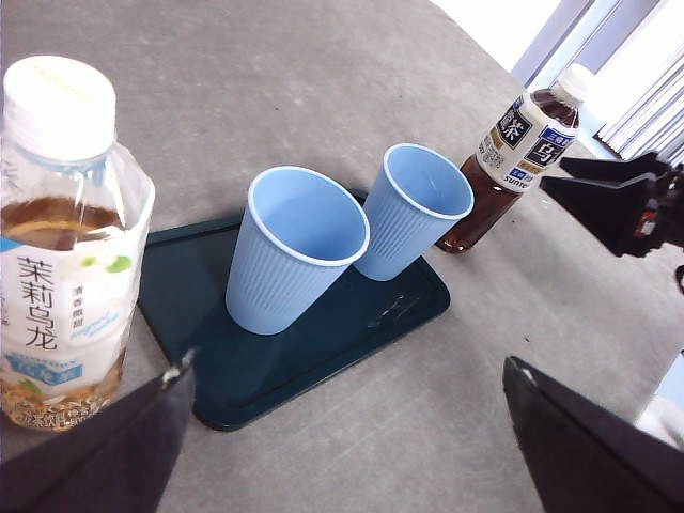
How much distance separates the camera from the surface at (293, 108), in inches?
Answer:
roughly 22.7 in
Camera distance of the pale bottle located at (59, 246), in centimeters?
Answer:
roughly 16.3 cm
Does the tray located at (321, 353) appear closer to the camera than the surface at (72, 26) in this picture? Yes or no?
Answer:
yes
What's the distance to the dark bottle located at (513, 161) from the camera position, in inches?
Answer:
roughly 17.6 in
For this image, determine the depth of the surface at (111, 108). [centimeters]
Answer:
roughly 15.7 cm
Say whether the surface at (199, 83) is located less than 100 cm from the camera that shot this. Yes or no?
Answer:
yes
